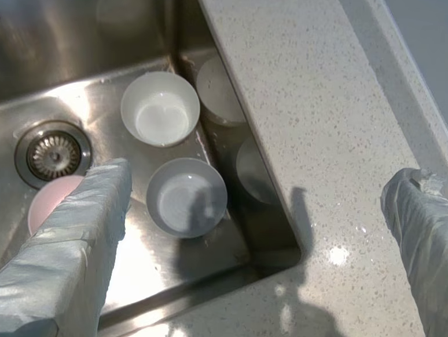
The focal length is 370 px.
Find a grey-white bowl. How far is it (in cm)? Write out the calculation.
Pixel: (186, 197)
Edge pixels: (151, 179), (223, 216)
Size in pixels = √((223 − 151)² + (216 − 179)²) = 81 px
Real size ≈ 13.4 cm
Distance from the camera = focal length × real size / size in pixels = 370 × 13.4 / 81 = 61.2 cm
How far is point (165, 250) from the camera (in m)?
0.61
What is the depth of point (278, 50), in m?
0.45
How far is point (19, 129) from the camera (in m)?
0.62
